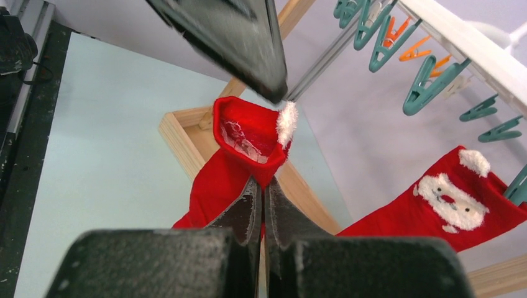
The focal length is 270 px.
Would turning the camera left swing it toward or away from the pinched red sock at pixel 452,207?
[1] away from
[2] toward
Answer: 1
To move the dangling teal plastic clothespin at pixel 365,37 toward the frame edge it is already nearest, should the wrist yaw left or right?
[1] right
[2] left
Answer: 2
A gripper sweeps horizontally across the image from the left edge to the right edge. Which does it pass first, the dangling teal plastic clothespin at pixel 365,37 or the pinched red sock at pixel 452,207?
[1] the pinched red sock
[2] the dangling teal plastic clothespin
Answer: 2
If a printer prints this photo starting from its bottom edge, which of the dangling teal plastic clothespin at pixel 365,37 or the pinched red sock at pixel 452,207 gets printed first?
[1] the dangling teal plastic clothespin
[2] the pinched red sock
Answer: 2
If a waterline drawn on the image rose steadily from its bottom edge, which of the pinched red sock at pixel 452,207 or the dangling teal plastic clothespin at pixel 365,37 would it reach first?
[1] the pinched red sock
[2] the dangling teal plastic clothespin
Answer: 1
